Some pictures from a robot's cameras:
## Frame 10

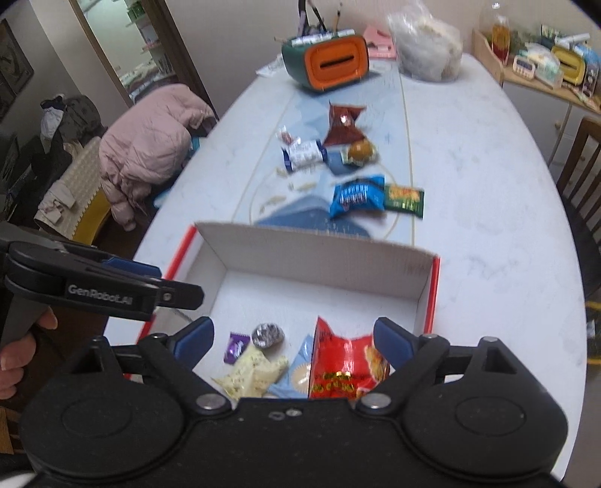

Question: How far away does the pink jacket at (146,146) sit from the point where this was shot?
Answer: 91.7 centimetres

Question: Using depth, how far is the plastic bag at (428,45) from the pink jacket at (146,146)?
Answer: 101.4 centimetres

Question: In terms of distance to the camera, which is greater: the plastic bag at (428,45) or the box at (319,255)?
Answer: The plastic bag

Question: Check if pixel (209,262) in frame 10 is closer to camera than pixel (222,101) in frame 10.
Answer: Yes

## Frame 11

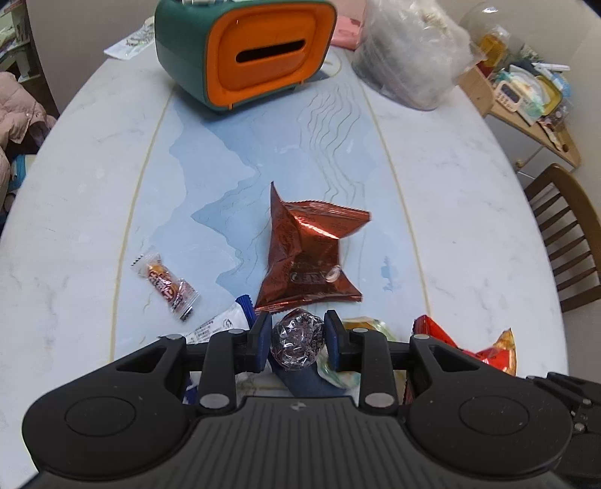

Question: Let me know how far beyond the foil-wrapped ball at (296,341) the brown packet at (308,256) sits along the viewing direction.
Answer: 4.6 centimetres

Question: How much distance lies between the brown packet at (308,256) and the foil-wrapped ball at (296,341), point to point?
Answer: 6.5 centimetres

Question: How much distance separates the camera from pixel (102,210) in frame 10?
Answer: 159.5 centimetres

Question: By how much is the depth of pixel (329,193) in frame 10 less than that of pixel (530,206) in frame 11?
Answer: 24.4 centimetres

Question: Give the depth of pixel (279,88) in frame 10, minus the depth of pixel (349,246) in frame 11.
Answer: 44.4 centimetres

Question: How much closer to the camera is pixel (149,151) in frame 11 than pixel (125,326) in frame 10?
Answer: 13.3 centimetres

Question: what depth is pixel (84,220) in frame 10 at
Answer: 145.3 centimetres

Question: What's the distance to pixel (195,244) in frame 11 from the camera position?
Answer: 23.8 centimetres

